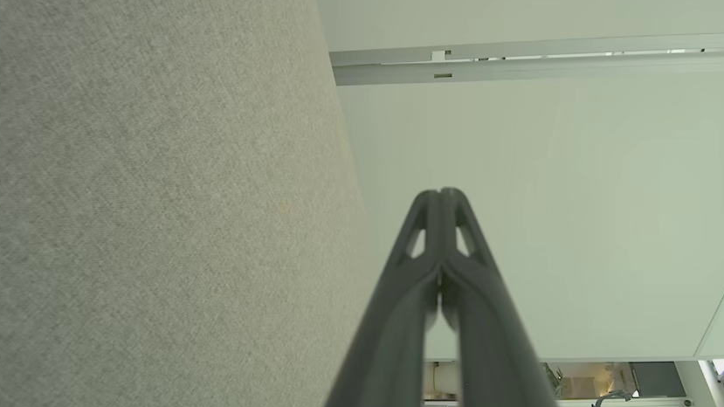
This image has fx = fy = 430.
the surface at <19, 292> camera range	16.4 cm
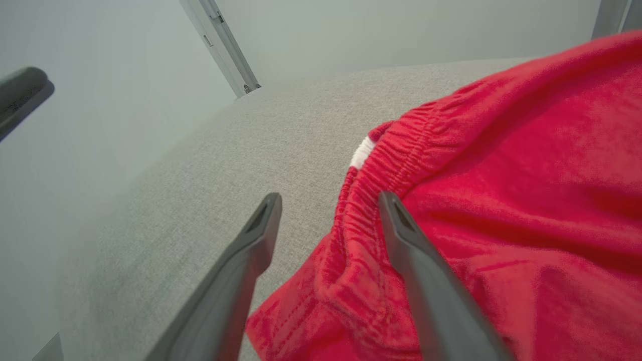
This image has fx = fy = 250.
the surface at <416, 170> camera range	10.9 cm
